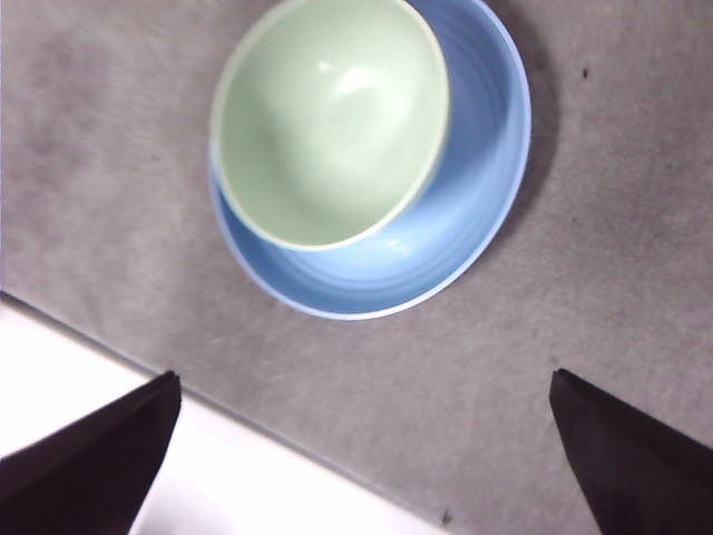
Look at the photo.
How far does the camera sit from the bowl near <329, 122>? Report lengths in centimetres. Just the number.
31.6
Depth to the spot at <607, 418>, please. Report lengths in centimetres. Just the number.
9.6
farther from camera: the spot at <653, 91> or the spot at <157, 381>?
spot at <653, 91>
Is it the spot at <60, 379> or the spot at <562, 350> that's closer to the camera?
spot at <562, 350>
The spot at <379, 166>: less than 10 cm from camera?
no
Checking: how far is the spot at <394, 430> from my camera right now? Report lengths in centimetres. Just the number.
29.7
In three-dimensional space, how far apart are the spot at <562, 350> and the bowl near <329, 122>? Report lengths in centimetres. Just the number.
19.1
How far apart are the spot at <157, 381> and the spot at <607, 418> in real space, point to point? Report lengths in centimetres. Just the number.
9.5
